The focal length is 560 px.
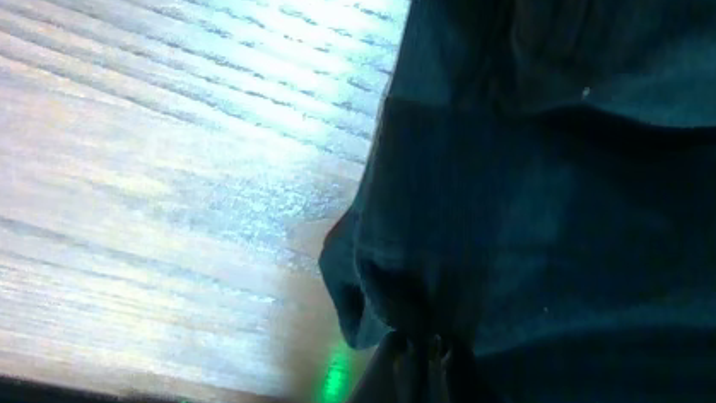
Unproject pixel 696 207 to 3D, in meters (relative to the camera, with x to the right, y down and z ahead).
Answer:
(0.085, 0.002, 0.130)

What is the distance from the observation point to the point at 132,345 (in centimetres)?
25.5

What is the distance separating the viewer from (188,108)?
0.488ft

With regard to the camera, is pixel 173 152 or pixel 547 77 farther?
pixel 173 152

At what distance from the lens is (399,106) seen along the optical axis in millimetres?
127

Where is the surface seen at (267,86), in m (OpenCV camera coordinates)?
(-0.022, -0.029, 0.139)

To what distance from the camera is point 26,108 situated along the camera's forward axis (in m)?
0.158

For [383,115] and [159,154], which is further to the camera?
[159,154]

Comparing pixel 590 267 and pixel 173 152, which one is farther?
pixel 173 152

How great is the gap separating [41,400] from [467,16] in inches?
11.52

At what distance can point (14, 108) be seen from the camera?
15.8 cm

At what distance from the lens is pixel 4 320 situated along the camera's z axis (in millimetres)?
252

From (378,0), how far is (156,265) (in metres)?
0.133

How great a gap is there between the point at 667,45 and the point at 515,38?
30 millimetres

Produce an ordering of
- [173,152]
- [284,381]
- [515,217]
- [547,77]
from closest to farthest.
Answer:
[547,77] < [515,217] < [173,152] < [284,381]

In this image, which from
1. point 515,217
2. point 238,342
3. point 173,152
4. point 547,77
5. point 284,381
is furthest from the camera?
point 284,381

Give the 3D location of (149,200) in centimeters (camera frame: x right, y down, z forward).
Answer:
(-6.3, -0.1, 18.0)

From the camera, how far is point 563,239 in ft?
0.450

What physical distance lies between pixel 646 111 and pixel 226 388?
9.02 inches

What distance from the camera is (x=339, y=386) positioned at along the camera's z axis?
26.0 cm

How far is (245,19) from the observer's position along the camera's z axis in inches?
4.97

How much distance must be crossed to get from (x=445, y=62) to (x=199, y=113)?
2.67 inches
